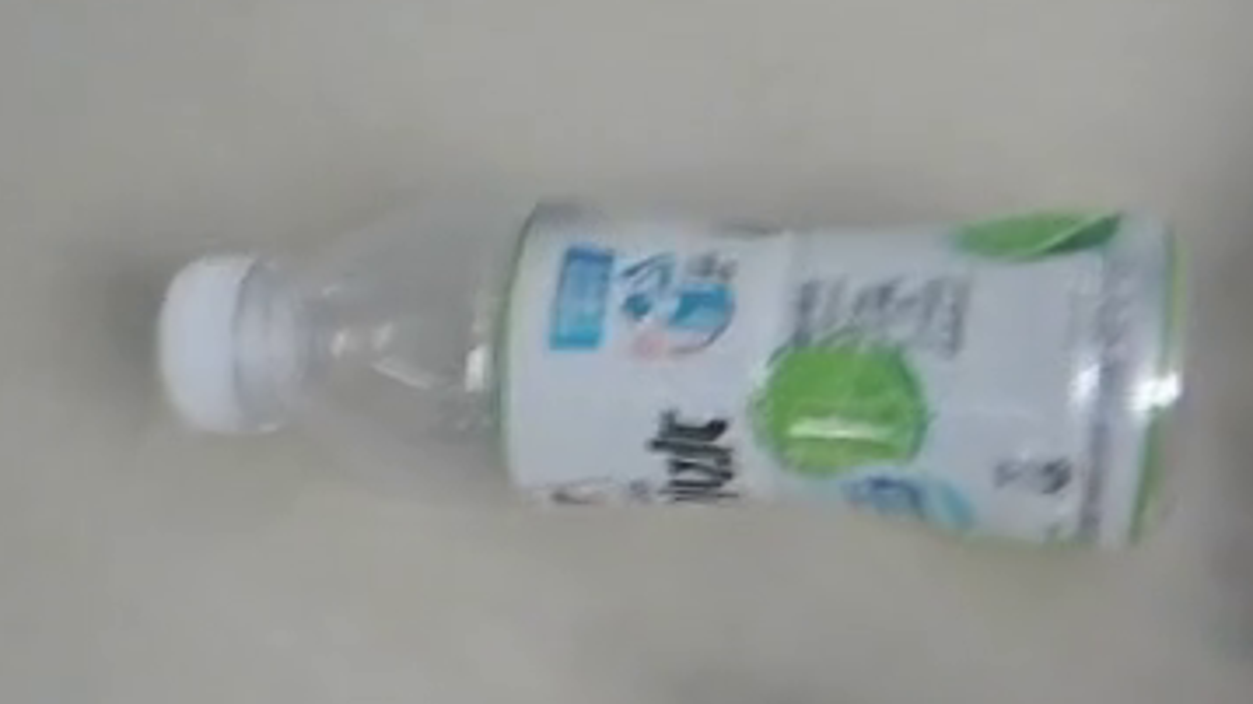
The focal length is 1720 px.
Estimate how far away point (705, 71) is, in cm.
47.4
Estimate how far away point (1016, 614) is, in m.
0.39
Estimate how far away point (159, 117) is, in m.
0.49
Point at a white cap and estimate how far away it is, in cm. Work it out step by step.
Position in the image: (201, 299)
Edge pixels: (200, 262), (221, 432)
Span in pixels = sqrt((221 - 200)**2 + (432 - 262)**2) = 171 px
Actual span ~ 4.0 cm
Depth = focal length * actual span / span in pixels = 1720 * 4.0 / 171 = 40.2 cm
